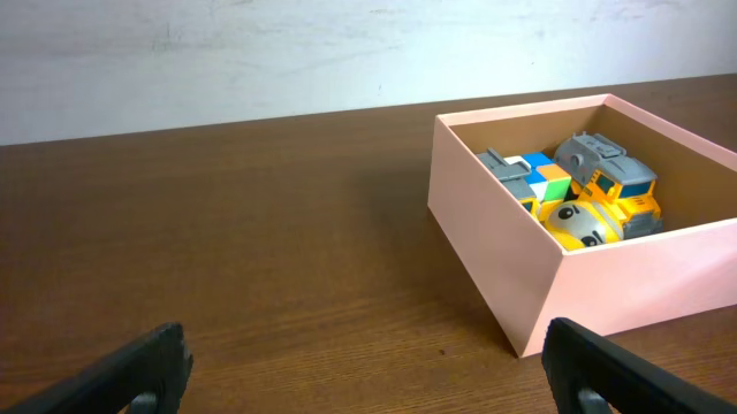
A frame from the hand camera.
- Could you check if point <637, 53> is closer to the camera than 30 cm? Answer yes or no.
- No
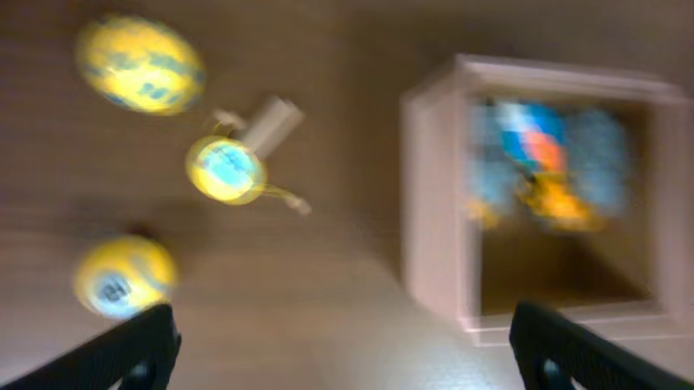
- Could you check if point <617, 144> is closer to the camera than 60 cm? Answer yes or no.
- Yes
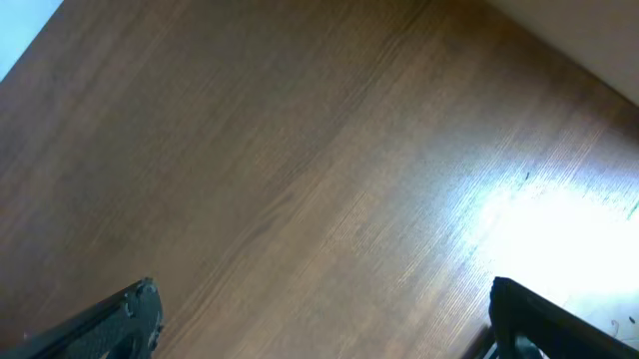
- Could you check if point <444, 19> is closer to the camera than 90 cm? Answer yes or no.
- Yes
